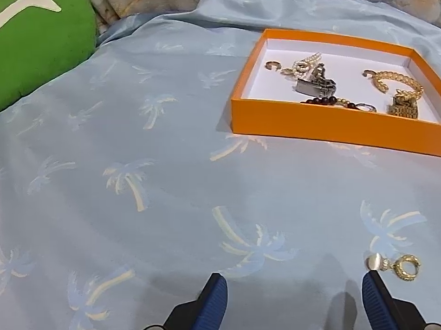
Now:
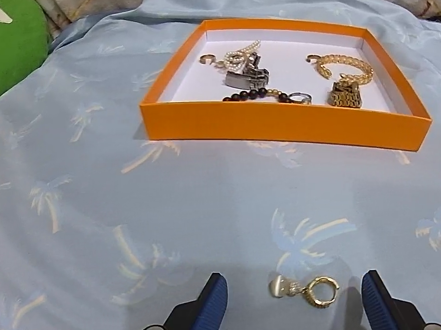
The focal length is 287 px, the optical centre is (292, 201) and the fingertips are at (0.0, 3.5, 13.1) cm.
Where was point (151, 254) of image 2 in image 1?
[255, 233]
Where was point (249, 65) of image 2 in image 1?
[318, 74]
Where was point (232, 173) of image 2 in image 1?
[319, 168]
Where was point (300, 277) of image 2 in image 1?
[389, 255]
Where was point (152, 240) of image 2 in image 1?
[254, 221]
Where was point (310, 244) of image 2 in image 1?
[394, 229]
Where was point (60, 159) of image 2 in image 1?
[135, 143]
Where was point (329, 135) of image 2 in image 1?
[396, 141]
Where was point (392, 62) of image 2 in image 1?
[440, 81]
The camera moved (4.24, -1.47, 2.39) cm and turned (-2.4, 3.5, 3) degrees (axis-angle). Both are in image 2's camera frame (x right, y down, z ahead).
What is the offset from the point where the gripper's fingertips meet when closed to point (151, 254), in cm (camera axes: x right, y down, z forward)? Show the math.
Same point in image 1: (255, 233)
Lens distortion: too large to triangulate
Estimated depth ~ 13.2 cm
Right of the camera ~ -7.2 cm
Down from the camera ~ 2.7 cm
Offset = (right, down, depth) - fingertips = (-7.2, 2.7, 13.2) - (0.0, 3.5, 13.1) = (-7.2, -0.8, 0.1) cm
Between the fingers? no
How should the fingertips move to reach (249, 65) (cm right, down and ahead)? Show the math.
Same point in image 1: (318, 74)
Lens distortion: too large to triangulate
Estimated depth ~ 24.2 cm
Right of the camera ~ -4.0 cm
Down from the camera ~ -12.7 cm
Offset = (right, down, depth) - fingertips = (-4.0, -12.7, 24.2) - (0.0, 3.5, 13.1) = (-4.0, -16.2, 11.1) cm
Between the fingers? no
